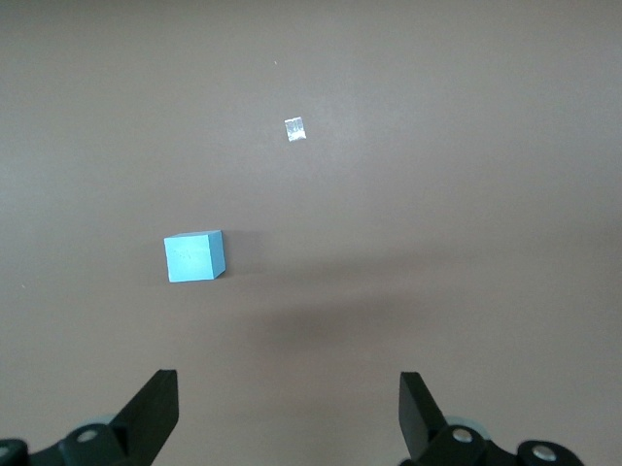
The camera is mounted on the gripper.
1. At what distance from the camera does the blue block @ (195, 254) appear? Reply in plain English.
Its depth is about 49.6 cm.
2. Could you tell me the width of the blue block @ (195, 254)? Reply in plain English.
7.5 cm
